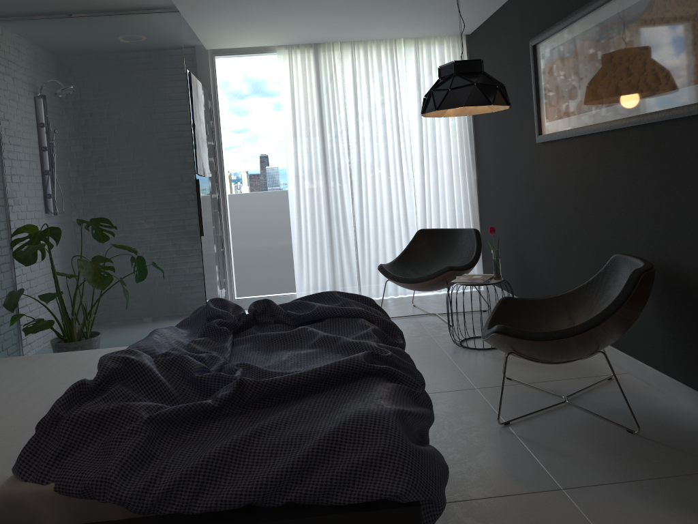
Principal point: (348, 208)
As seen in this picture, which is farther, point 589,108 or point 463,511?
point 589,108

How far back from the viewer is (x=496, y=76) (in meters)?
5.10

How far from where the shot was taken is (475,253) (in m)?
4.89

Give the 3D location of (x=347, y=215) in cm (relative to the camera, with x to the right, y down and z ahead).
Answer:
(-2, 7, 585)

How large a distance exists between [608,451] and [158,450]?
70.4 inches

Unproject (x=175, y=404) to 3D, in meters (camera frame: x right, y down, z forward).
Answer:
(-0.54, 0.61, 1.88)

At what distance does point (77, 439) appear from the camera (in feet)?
5.38

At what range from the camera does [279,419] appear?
1.70 metres

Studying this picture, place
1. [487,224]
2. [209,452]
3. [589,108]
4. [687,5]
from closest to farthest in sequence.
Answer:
1. [209,452]
2. [687,5]
3. [589,108]
4. [487,224]

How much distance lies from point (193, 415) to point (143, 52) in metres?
3.47

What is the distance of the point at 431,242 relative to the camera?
17.6 feet

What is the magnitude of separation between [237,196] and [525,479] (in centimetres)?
415

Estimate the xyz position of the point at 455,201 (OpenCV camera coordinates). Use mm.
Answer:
(1051, -65, 5930)

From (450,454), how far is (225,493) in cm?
126

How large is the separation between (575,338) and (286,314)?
1.26m

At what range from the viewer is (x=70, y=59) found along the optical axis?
14.7 ft

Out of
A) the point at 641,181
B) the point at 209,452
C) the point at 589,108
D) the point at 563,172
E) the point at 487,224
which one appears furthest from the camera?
the point at 487,224

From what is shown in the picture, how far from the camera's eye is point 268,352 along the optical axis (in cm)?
237

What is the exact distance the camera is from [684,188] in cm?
271

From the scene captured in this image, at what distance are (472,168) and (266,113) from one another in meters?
2.08

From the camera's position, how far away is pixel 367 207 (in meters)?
5.82

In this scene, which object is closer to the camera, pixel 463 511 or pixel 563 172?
pixel 463 511

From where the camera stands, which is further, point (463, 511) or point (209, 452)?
point (463, 511)
